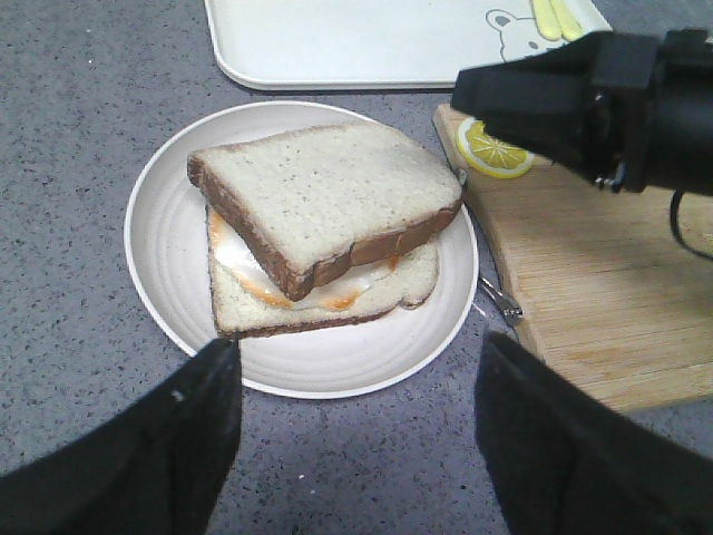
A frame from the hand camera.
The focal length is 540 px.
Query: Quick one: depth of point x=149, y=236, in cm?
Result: 29.8
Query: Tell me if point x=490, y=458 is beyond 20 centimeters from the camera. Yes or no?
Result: No.
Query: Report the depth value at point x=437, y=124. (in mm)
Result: 411
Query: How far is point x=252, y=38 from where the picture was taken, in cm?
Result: 42.6
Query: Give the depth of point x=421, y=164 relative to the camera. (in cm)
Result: 34.0
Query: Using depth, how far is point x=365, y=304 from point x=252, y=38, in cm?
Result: 24.6
